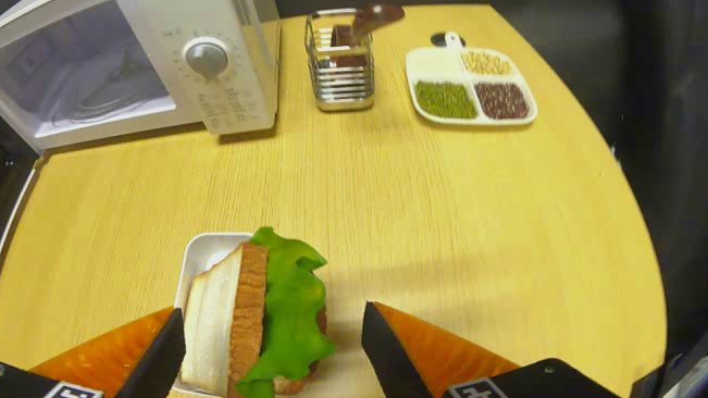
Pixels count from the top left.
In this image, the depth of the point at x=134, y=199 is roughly 347 mm.
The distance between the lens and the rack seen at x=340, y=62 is 355 mm.
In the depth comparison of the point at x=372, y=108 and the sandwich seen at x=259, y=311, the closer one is the sandwich seen at x=259, y=311.
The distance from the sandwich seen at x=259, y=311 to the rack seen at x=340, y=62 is 307 mm.
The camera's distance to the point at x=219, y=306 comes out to 169 mm.
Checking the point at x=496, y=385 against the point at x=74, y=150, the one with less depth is the point at x=496, y=385.
